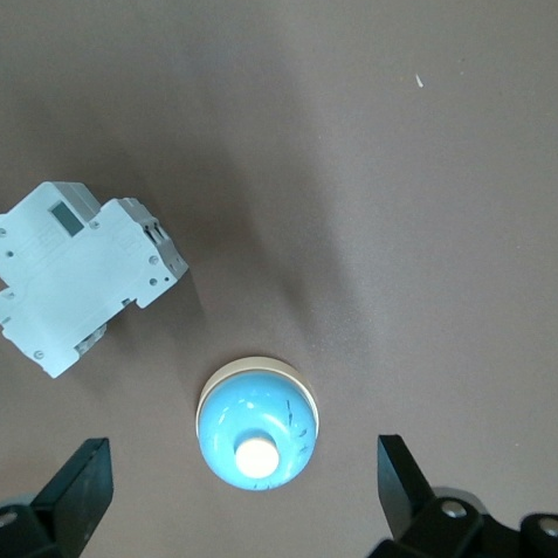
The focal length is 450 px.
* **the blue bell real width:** 6 centimeters
